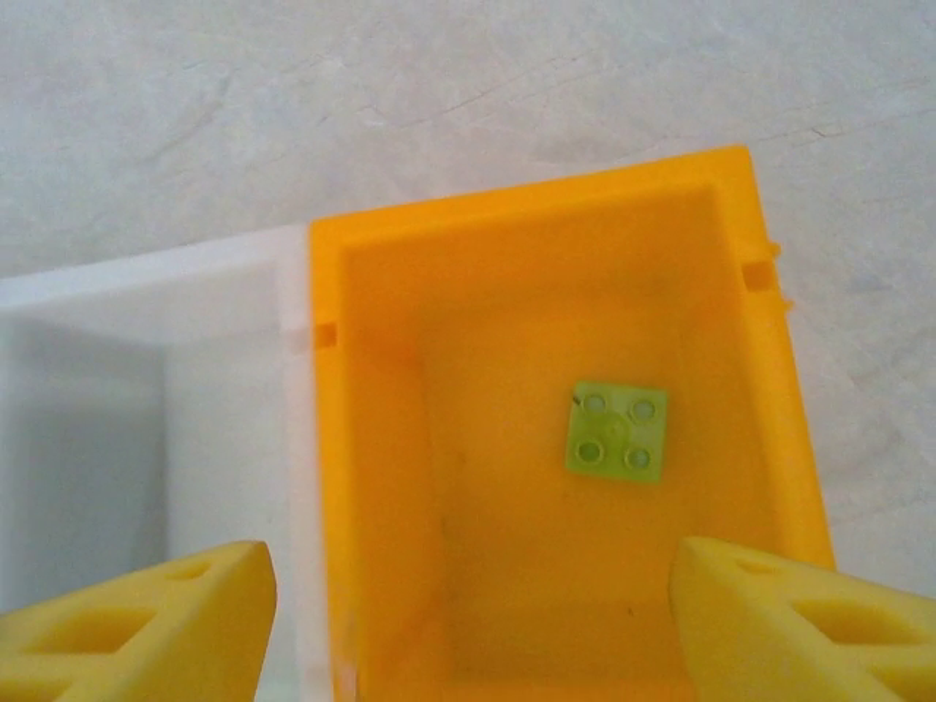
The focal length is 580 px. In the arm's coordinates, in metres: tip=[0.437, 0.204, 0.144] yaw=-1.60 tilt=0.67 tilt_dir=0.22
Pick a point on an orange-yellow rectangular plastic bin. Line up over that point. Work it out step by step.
Orange-yellow rectangular plastic bin: at (329, 483)
Spot straight below the gripper: (534, 507)
Offset right in the picture ~ -0.047 m
Offset up in the picture ~ 0.012 m
Picture right, in the arm's axes = (cos(yaw), sin(yaw)) = (cos(-1.60), sin(-1.60)) = (-0.029, -1.000)
Picture up, in the arm's axes = (-sin(yaw), cos(yaw)) = (1.000, -0.029)
Move = offset right * picture right + offset up * picture up = -0.047 * (-0.029, -1.000) + 0.012 * (1.000, -0.029) = (0.013, 0.047) m
New position = tip + move = (0.437, 0.204) + (0.013, 0.047) = (0.450, 0.251) m
Distance to move = sqrt(0.013**2 + 0.047**2) = 0.049 m
Lined up already (within 0.02 m)? 0.049 >= 0.02, so no
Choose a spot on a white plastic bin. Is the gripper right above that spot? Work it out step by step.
White plastic bin: at (146, 293)
Spot straight below the gripper: (534, 507)
Offset right in the picture ~ -0.114 m
Offset up in the picture ~ 0.071 m
Picture right, in the arm's axes = (cos(yaw), sin(yaw)) = (cos(-1.60), sin(-1.60)) = (-0.029, -1.000)
Picture up, in the arm's axes = (-sin(yaw), cos(yaw)) = (1.000, -0.029)
Move = offset right * picture right + offset up * picture up = -0.114 * (-0.029, -1.000) + 0.071 * (1.000, -0.029) = (0.074, 0.112) m
New position = tip + move = (0.437, 0.204) + (0.074, 0.112) = (0.511, 0.316) m
Distance to move = sqrt(0.074**2 + 0.112**2) = 0.134 m
Lined up (within 0.02 m)? 0.134 >= 0.02, so no
